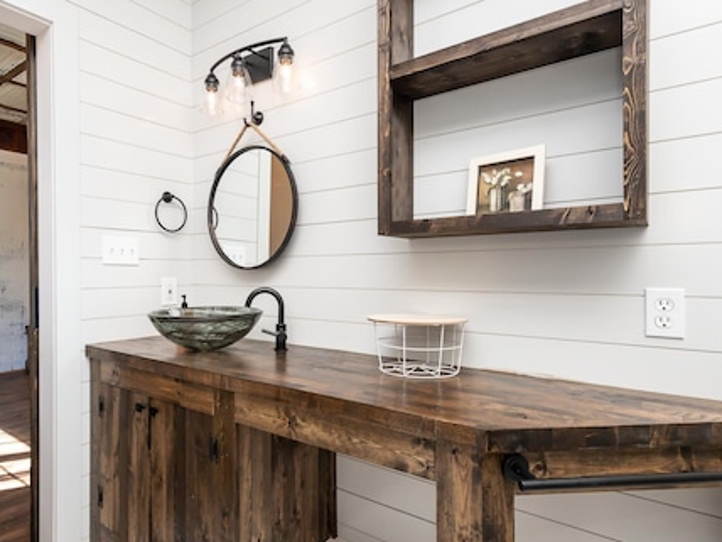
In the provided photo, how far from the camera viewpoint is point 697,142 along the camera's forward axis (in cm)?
133

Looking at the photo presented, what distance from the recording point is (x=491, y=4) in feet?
5.24

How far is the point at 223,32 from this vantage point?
2234 millimetres

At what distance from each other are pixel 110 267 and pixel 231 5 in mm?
1400

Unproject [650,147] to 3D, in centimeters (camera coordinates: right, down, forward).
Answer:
(76, -33, 137)

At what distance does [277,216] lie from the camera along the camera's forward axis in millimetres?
2007

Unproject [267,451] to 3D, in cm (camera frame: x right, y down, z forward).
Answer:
(-32, 60, 154)

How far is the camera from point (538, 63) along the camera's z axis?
1.50m

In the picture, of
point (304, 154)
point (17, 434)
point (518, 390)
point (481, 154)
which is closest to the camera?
point (518, 390)

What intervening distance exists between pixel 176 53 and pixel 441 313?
187 cm

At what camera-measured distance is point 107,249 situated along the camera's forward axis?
1.95 m

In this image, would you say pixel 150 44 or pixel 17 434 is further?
pixel 17 434

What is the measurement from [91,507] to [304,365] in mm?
1185

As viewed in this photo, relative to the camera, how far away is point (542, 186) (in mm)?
1473

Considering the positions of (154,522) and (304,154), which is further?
(304,154)

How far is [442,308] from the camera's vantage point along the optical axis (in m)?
1.67

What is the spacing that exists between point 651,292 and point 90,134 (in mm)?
2122

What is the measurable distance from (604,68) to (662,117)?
207mm

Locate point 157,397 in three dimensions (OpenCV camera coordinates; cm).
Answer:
(-74, 46, 161)

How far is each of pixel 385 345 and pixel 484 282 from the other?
42 centimetres

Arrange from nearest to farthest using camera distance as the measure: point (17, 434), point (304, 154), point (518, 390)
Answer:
point (518, 390) → point (304, 154) → point (17, 434)

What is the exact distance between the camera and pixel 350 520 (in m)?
1.85

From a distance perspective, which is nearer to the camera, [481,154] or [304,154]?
[481,154]
